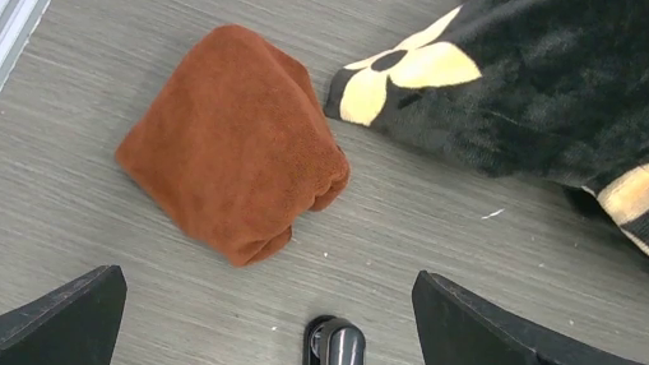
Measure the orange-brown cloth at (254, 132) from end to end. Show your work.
Physical size ≈ 15.3 cm
Edge pixels: (168, 215), (309, 80)
Size in the image = √((309 − 168)² + (215 − 80)²) = 195 px
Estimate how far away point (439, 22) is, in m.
0.397
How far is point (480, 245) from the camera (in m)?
0.432
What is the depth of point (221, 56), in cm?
35.5
